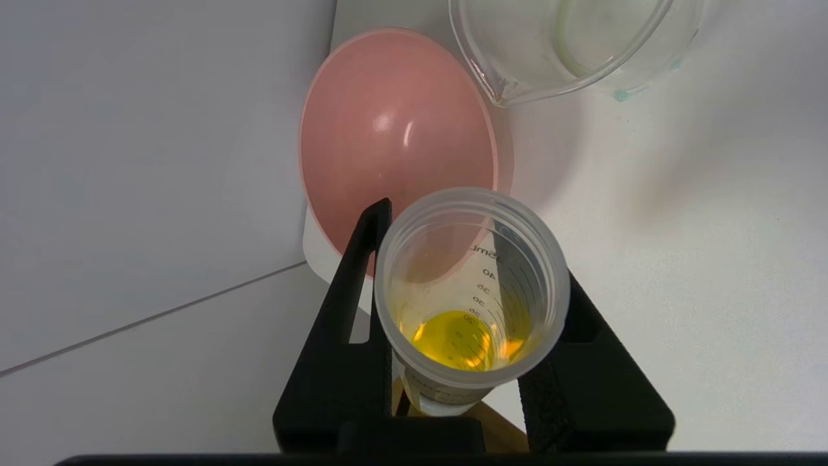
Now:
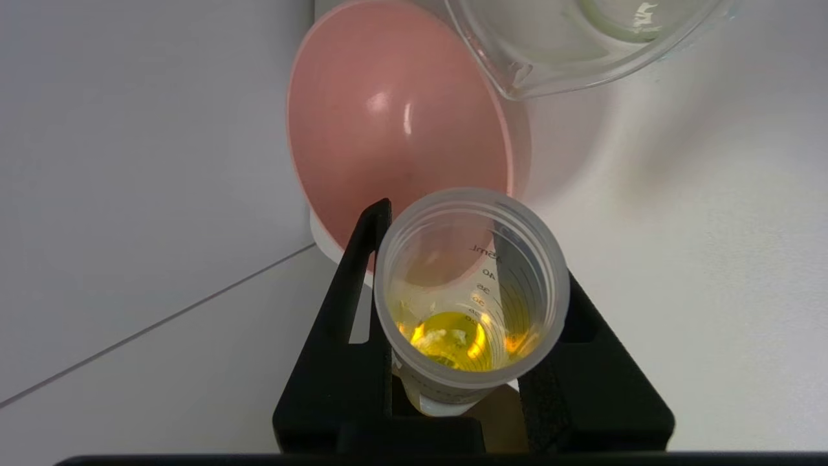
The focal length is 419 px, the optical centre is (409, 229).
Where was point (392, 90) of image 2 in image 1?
[397, 111]
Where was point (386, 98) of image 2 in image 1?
[390, 118]
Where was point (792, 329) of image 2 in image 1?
[737, 332]
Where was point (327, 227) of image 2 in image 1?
[327, 233]
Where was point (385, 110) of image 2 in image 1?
[388, 129]
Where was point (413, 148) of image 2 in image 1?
[410, 167]
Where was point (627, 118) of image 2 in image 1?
[597, 145]
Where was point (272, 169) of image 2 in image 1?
[276, 182]
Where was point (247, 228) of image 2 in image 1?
[247, 235]
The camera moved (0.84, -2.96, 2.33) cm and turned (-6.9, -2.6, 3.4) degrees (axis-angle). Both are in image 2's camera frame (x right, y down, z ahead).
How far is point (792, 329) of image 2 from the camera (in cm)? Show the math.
In image 1: (737, 332)
Lens distortion: small
Without the rotation = (737, 332) rotated by (6.9, 2.6, -3.4) degrees = (766, 262)
Disparity in y = 262 - 329 = -67 px
Pixels from centre = 262 - 229 = 33 px
Depth = (focal length · move down - pixels from centre · move ahead) / disparity = (419 · (-2.96) - 33 · 2.33) / (-67) = (-1240.24 - 76.89) / (-67) = -1317.13 / (-67) = 19.7 cm
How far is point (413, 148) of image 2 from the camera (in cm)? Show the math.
In image 1: (410, 167)
Lens distortion: small
Without the rotation = (410, 167) rotated by (6.9, 2.6, -3.4) degrees = (424, 114)
Disparity in y = 114 - 148 = -34 px
Pixels from centre = 114 - 229 = -115 px
Depth = (focal length · move down - pixels from centre · move ahead) / disparity = (419 · (-2.96) - (-115) · 2.33) / (-34) = (-1240.24 - (-267.95)) / (-34) = -972.29 / (-34) = 28.6 cm
